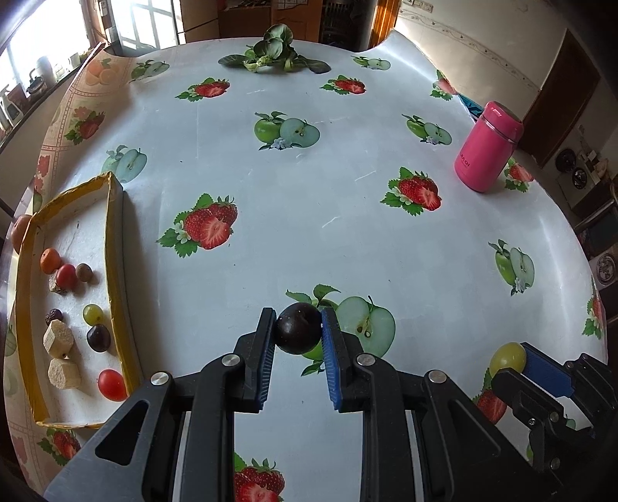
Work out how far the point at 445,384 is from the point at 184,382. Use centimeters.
Close to 9.0cm.
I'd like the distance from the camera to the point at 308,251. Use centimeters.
Estimated at 22.9cm.
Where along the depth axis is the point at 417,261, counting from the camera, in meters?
Roughly 0.221m from the viewpoint.
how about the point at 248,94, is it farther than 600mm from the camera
nope
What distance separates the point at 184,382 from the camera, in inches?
It's roughly 2.7in from the lens.
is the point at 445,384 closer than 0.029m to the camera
nope
